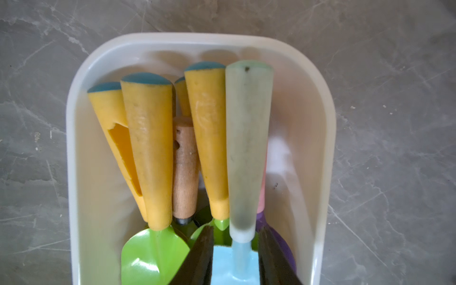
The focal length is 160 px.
Suppose a half-photo thumbnail must exclude the shovel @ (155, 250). Which half, left or right, should it show? right
Someone says the shovel is farther from the camera than the yellow handle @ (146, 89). Are they right? yes
